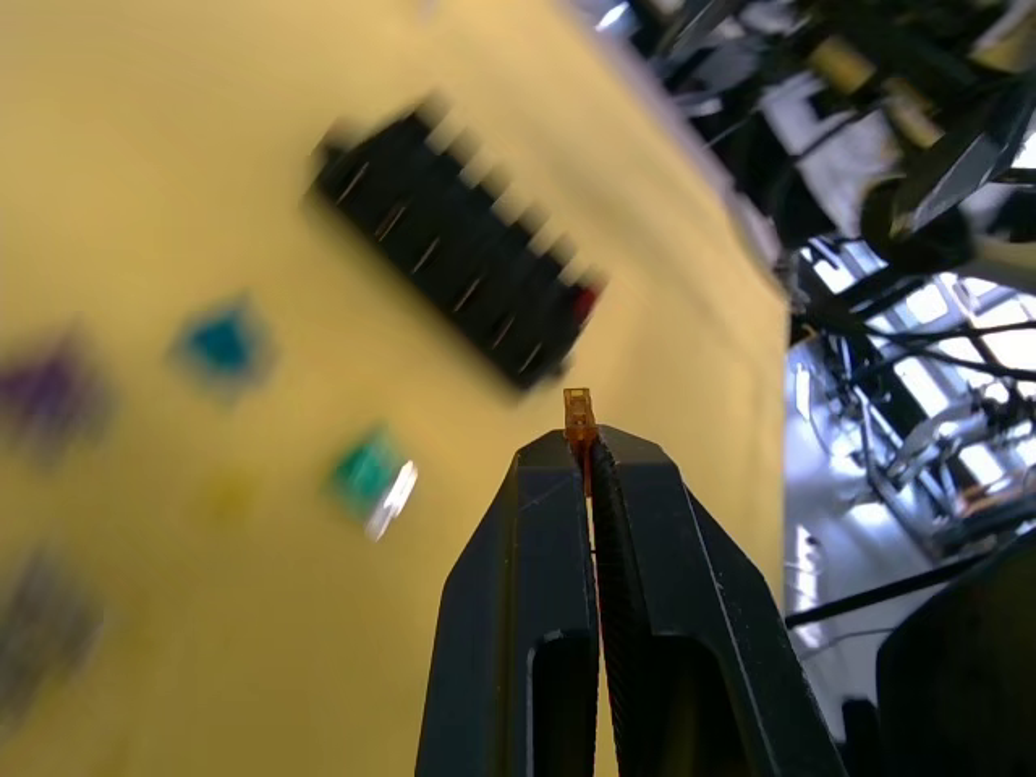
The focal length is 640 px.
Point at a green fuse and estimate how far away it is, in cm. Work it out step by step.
Position in the image: (373, 478)
Opposite edges: (348, 452), (400, 510)
Apparent size = sqrt((400 - 348)**2 + (510 - 452)**2) = 78 px
True size ~ 1.9 cm
Depth = focal length * true size / apparent size = 640 * 1.9 / 78 = 15.6 cm
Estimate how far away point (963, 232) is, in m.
0.333
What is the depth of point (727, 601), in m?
0.063
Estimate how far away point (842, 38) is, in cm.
21.4
